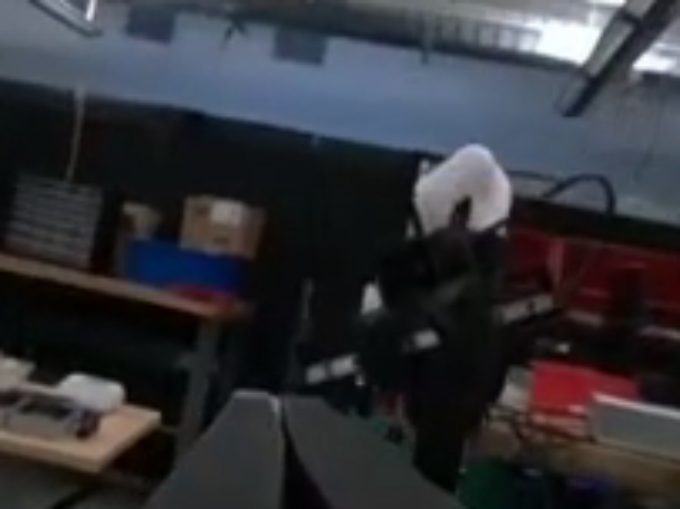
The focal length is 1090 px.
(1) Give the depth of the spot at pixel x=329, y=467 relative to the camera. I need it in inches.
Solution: The spot at pixel x=329, y=467 sits about 3.5 in away.
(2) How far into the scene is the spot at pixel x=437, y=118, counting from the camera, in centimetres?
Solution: About 568.5 cm.
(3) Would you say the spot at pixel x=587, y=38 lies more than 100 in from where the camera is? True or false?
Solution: True.
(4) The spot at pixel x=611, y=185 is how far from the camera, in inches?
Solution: Somewhere near 218.6 in.
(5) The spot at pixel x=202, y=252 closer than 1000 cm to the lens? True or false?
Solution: True.
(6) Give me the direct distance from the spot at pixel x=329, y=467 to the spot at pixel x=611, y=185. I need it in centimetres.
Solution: That's roughly 562.9 cm.
